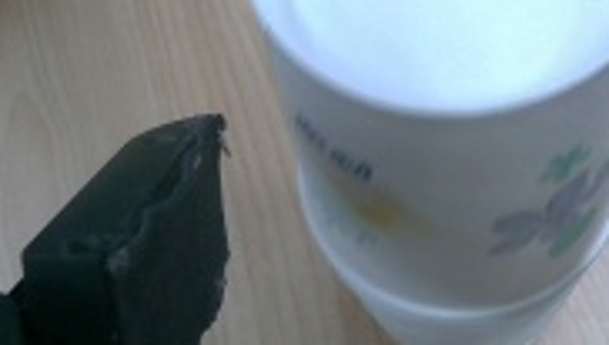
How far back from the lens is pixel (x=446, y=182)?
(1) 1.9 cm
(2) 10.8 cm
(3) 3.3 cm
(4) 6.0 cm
(2) 10.8 cm
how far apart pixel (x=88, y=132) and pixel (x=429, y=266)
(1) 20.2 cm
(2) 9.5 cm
(1) 20.2 cm
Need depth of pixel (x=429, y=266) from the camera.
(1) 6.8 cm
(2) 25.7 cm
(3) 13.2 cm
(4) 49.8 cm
(3) 13.2 cm
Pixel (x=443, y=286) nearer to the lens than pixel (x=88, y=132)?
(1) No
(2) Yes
(2) Yes
